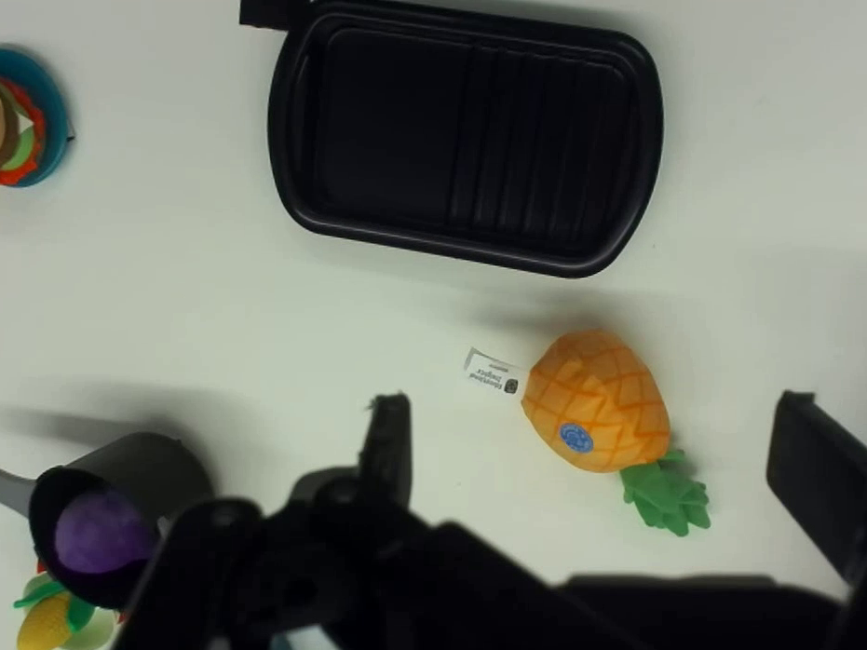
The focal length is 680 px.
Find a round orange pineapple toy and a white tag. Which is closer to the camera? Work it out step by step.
Round orange pineapple toy: at (591, 401), depth ≈ 40.1 cm
White tag: at (493, 373), depth ≈ 50.6 cm
Comparison: 40.1 < 50.6
Answer: round orange pineapple toy
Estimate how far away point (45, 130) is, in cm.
51.9
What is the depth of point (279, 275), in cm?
51.9
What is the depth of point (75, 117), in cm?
52.0
